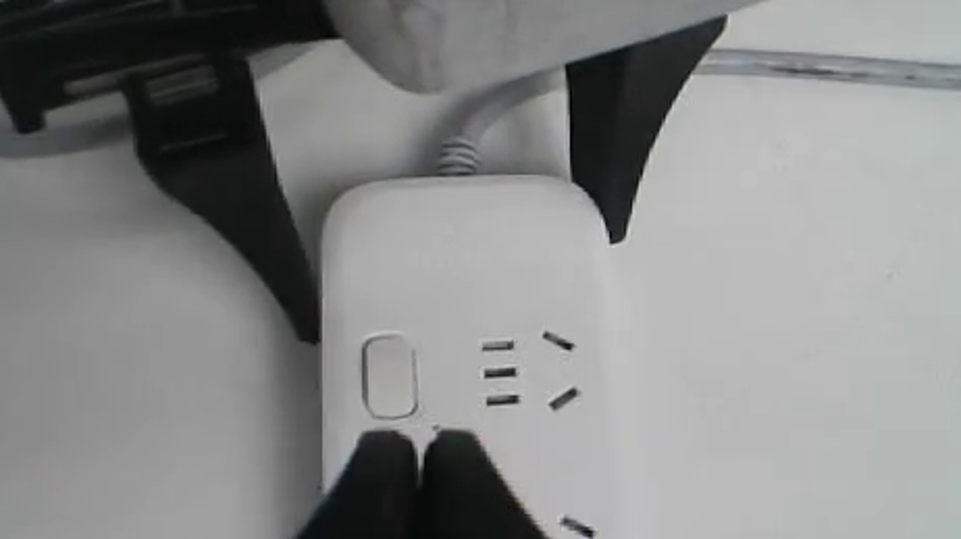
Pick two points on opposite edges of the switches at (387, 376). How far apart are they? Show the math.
True size ≈ 1.2 cm
Opposite edges: (362, 376), (414, 376)
Size in pixels = 414 − 362 = 52 px
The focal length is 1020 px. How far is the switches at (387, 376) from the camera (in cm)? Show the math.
Depth = focal length × true size / size in pixels = 1020 × 1.2 / 52 = 23.5 cm
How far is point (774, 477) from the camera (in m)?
0.252
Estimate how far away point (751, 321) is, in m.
0.266
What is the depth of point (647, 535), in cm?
24.5
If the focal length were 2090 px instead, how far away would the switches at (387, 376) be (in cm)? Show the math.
Depth = focal length × true size / size in pixels = 2090 × 1.2 / 52 = 48.2 cm
